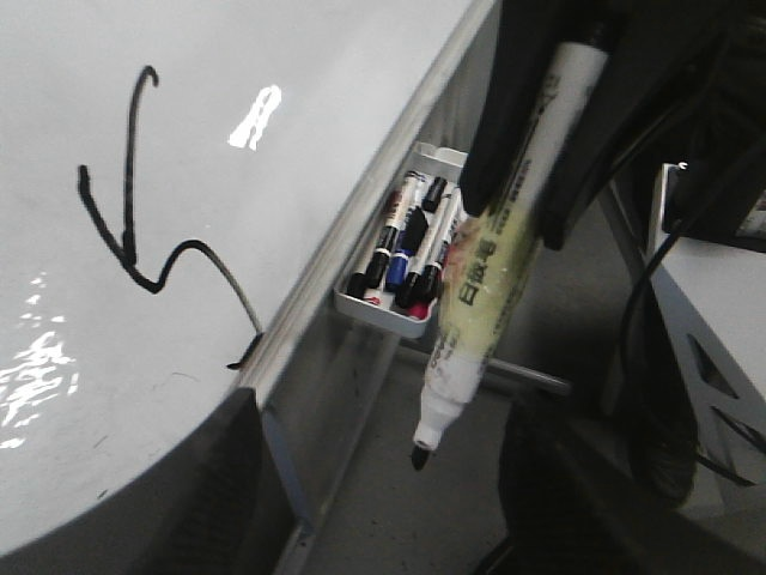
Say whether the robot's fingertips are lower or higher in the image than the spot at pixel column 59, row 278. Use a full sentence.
The robot's fingertips are lower in the image.

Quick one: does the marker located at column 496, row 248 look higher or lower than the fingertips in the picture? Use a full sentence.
In the picture, the marker located at column 496, row 248 appears higher than the fingertips.

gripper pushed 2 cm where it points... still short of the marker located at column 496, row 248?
yes

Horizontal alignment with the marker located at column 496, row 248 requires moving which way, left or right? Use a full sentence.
Relative to the end effector, the marker located at column 496, row 248 falls on the right.

